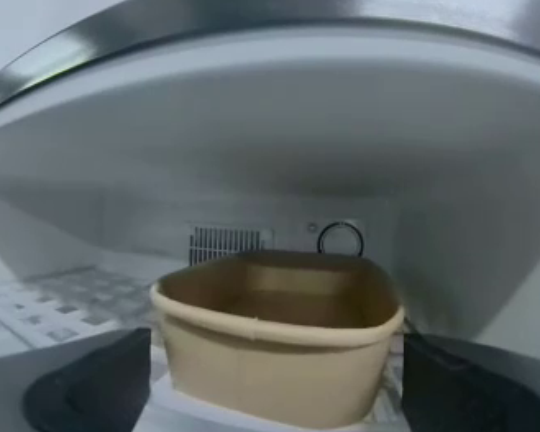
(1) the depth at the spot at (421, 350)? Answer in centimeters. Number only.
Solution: 6.2
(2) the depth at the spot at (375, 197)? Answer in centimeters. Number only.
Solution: 22.8
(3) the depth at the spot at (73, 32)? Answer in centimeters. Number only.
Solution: 5.6
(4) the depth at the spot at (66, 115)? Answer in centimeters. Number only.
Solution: 6.9
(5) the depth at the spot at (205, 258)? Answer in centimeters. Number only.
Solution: 26.8
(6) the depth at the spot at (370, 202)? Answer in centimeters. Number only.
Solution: 23.2
